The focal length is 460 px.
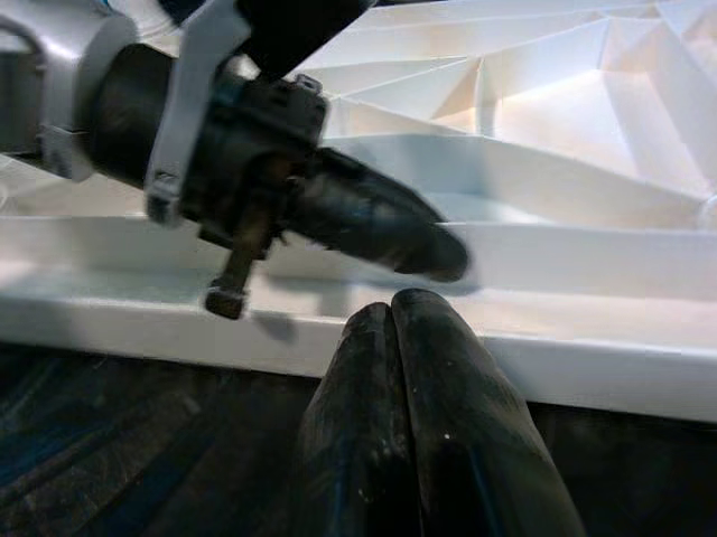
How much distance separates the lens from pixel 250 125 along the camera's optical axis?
13.8 cm

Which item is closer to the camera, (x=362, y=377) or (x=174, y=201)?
(x=362, y=377)

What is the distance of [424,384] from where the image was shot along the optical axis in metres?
0.06

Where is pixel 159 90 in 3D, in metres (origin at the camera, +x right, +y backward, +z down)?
(-0.060, -0.136, -0.052)

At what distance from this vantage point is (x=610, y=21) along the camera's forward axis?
0.34 meters

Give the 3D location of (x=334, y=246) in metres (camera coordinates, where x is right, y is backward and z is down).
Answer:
(-0.009, -0.163, -0.006)

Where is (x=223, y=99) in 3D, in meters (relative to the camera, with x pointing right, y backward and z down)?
(-0.040, -0.135, -0.049)

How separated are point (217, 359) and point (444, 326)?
17.7 centimetres

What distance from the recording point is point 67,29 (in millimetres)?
128

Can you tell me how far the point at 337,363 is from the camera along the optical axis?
0.07 meters

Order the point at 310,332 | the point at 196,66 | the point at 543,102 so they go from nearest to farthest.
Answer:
the point at 196,66, the point at 310,332, the point at 543,102

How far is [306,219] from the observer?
0.507 ft

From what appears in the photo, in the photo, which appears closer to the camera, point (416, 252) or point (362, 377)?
point (362, 377)

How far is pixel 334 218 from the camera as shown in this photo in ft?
0.51

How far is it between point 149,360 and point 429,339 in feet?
0.70

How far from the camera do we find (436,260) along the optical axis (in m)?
0.17

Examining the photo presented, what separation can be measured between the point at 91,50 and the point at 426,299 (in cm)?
12.0

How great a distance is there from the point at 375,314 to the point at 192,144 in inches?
3.32

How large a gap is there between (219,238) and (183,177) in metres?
0.03

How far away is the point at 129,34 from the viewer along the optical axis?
0.14 metres

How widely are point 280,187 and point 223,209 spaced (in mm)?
20

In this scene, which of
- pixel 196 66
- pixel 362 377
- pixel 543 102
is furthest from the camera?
pixel 543 102

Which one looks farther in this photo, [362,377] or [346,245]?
[346,245]
